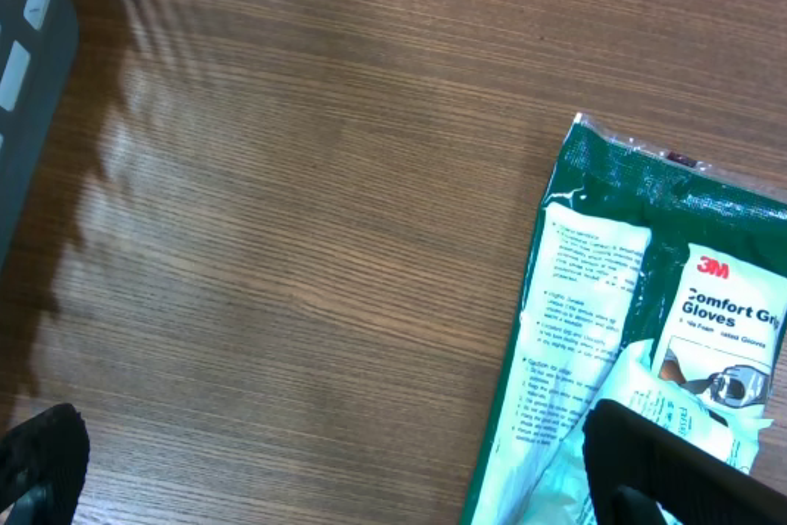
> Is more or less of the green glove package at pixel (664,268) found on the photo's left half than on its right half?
less
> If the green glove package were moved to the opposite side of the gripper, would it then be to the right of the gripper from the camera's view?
no
